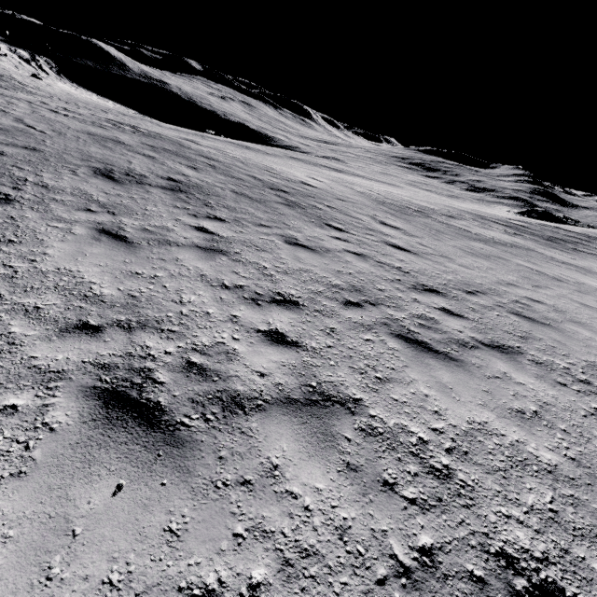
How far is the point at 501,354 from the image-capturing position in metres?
5.23

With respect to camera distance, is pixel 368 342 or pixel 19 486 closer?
pixel 19 486

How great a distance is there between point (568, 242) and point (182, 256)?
95.1 feet

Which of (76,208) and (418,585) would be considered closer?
(418,585)

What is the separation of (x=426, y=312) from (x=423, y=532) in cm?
430

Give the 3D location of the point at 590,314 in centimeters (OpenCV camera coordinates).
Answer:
(834, 47, 852)

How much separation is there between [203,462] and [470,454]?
2.71m

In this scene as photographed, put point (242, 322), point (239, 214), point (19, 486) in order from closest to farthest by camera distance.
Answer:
point (19, 486) → point (242, 322) → point (239, 214)

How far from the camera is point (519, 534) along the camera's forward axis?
8.34ft

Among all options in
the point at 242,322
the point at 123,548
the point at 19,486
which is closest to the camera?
the point at 123,548

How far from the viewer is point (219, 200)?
9406mm

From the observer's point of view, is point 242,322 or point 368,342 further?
point 368,342

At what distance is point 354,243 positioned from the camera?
361 inches

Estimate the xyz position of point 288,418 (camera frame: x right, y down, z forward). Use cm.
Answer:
(-10, 122, 303)

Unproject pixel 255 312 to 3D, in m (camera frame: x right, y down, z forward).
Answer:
(-0.66, 0.22, 4.56)

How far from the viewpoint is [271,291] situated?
527cm

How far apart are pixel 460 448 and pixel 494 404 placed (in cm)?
120

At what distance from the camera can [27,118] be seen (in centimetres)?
1109

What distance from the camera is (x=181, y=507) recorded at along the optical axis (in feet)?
7.02

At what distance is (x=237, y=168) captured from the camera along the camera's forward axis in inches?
573

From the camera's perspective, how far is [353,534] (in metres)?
2.26

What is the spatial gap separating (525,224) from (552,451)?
30.6 m

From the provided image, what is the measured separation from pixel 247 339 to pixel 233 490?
1.91 metres
